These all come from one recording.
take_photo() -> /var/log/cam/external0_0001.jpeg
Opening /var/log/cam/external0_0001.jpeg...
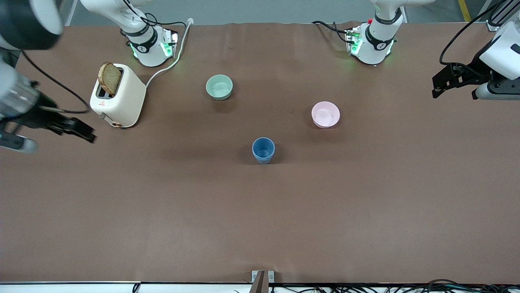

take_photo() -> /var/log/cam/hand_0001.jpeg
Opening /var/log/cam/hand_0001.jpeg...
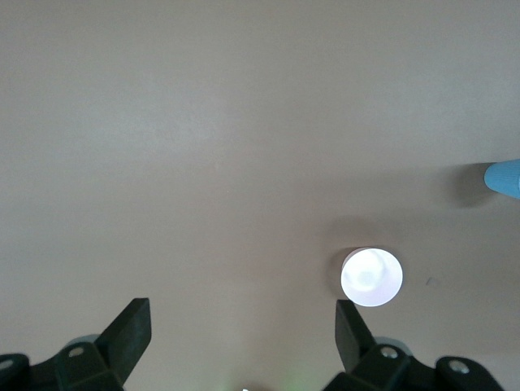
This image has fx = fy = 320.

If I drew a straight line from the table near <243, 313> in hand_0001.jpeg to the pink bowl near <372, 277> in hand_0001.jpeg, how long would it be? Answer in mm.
283 millimetres.

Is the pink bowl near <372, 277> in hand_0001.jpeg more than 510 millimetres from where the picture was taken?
Yes.

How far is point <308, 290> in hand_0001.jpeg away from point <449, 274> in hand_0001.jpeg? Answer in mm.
295 millimetres.

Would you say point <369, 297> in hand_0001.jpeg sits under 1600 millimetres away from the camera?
Yes.

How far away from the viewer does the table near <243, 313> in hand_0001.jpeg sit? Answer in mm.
677 millimetres.

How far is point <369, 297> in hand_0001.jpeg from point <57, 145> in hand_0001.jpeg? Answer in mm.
702 millimetres.

